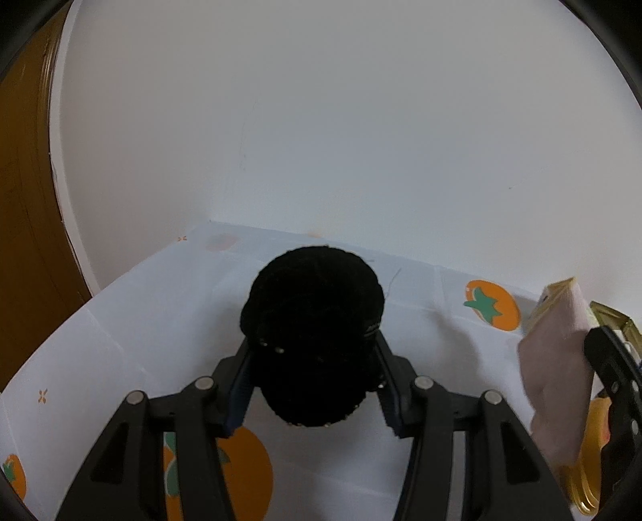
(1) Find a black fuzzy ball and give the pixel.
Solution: column 312, row 312
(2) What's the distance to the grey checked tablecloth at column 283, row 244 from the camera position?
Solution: grey checked tablecloth not found
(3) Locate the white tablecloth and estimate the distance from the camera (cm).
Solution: column 141, row 321, 20.2 cm
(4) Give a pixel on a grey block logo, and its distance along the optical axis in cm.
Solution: grey block logo not found
